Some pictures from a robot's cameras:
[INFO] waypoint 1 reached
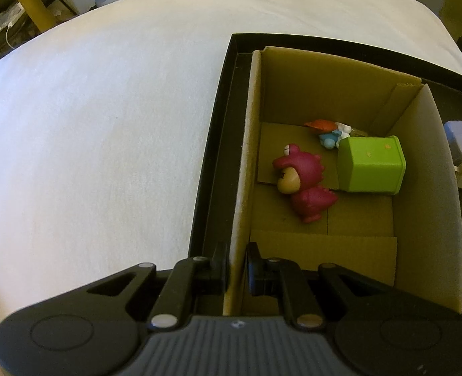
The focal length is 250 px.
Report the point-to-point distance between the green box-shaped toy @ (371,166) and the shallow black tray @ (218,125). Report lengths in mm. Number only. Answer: 147
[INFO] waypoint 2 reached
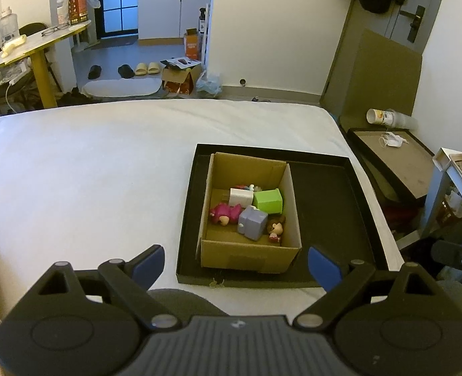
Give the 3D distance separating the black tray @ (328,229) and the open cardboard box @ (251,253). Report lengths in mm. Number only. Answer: 212
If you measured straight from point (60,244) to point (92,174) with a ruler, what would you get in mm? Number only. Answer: 186
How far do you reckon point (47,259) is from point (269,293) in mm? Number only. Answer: 417
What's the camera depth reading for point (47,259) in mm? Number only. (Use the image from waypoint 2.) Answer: 368
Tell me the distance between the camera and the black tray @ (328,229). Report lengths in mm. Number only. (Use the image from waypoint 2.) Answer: 479
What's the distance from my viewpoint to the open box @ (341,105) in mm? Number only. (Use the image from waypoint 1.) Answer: 194
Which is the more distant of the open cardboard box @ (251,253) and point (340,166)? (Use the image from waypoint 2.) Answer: point (340,166)
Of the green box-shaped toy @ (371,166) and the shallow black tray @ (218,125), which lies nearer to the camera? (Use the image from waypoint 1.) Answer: green box-shaped toy
